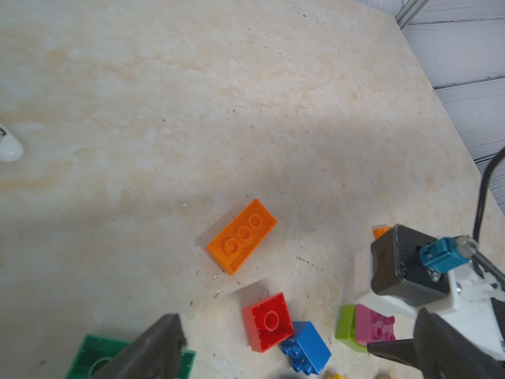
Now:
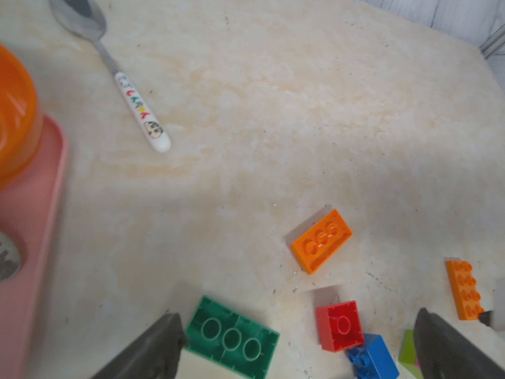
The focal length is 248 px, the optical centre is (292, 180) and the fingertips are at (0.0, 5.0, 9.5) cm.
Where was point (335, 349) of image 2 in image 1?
[263, 349]
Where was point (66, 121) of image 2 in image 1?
out of view
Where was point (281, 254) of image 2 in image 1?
[196, 259]
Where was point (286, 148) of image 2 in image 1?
[194, 137]
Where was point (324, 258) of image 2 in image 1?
[247, 254]
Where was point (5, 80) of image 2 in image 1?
out of view
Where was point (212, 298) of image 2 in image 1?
[100, 334]
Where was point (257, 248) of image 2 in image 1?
[165, 258]
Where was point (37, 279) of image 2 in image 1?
out of view
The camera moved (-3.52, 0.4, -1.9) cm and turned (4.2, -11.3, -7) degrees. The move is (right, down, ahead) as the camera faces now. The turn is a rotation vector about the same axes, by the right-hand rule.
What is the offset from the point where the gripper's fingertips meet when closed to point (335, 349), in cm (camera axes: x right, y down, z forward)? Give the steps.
Same point in image 1: (263, 349)
Lens distortion: small
Without the rotation = (263, 349) rotated by (-4.2, 11.3, 7) degrees = (289, 373)
Disparity in x = 289 − 335 = -46 px
Pixels from centre = 289 − 292 = -3 px
Depth = (focal length × move right − pixels from centre × move ahead) ÷ disparity = (248 × (-3.52) − (-3) × (-1.9)) ÷ (-46) = (-872.96 − 5.7) ÷ (-46) = -878.66 ÷ (-46) = 19.1 cm
Right of the camera ≈ 3.2 cm
Down from the camera ≈ 12.1 cm
From the fingertips = (right, down, depth) − fingertips = (3.2, 12.1, 19.1) − (0.0, 5.0, 9.5) = (3.2, 7.1, 9.6) cm
Between the fingers? no
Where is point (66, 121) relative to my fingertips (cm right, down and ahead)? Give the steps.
Same point in image 1: out of view, so can't triangulate
Estimated depth ≈ 20.1 cm
Right of the camera ≈ -18.4 cm
Down from the camera ≈ -4.5 cm
From the fingertips = (right, down, depth) − fingertips = (-18.4, -4.5, 20.1) − (0.0, 5.0, 9.5) = (-18.4, -9.5, 10.6) cm
Between the fingers? no
